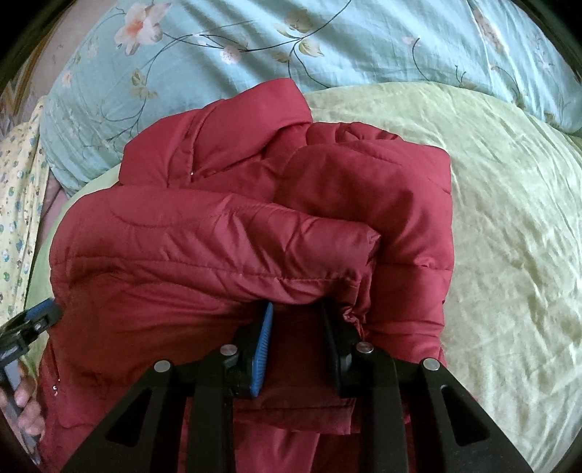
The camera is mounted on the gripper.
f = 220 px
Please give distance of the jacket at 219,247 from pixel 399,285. 8.6 centimetres
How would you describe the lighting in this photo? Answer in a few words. Bright and fairly even, with soft shadows
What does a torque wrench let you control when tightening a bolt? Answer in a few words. How much twisting force is applied
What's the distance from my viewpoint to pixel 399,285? 9.1 centimetres
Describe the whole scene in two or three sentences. A dark red, quilted piece of clothing lies partly folded on a pale green fabric surface. Behind it is light blue fabric printed with flowers and branches. Black gripper jaws reach in from the bottom, and another gripper and some fingers show at the left edge.
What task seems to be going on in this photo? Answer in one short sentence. A garment seems to be being folded on a bed.
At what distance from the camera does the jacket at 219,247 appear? 10.3 centimetres
